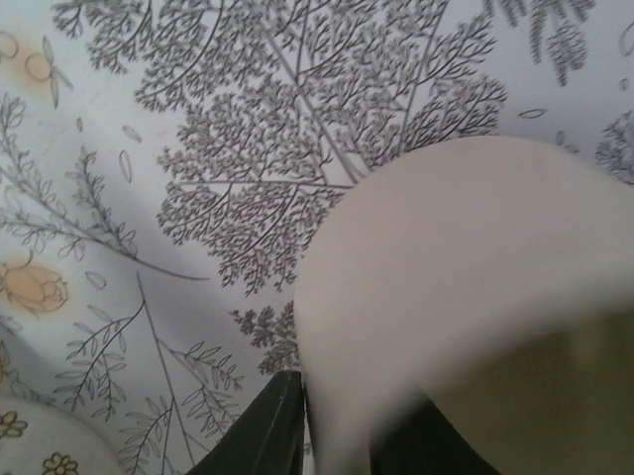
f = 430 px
How far does the camera sit from pixel (401, 142) (cm)?
12 centimeters.
So how far away from us is pixel (467, 75) in this picture (cm)?
Roughly 12 centimeters.
how far between pixel (221, 182) and pixel (15, 394)
In cm, please.
Around 11 centimeters, point to point.
Compare pixel (15, 394) with pixel (221, 182): which one is closer to the camera?
Pixel (221, 182) is nearer.
Is pixel (620, 349) more than 6 centimeters from where the picture was taken?
Yes
From the camera, how far is pixel (359, 190) (cm)?
Around 12 centimeters.
